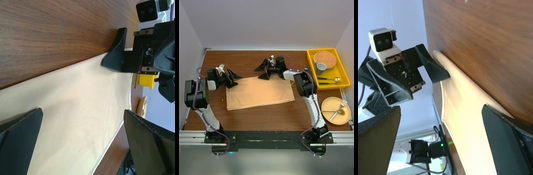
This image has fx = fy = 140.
Does the surface at 440,151 fall at a range of less than 1.3 meters from the camera? Answer yes or no.
Yes.

What's the depth to the cloth seen at 469,109 in meters? Number only.
0.218

Can you tell how far the surface at 509,45 is from the camera in meters? Number only.
0.104

For this image, determine the depth of the surface at 498,160. Answer in meters. Number only.
0.109

What is the distance between the camera and the surface at 498,135 in meters? Number only.
0.110

Which is nearer in depth, the surface at 508,53 or the surface at 374,100?
surface at 508,53

From where this photo was taken, how far away is the surface at 490,154 in meters? Number only.
0.172

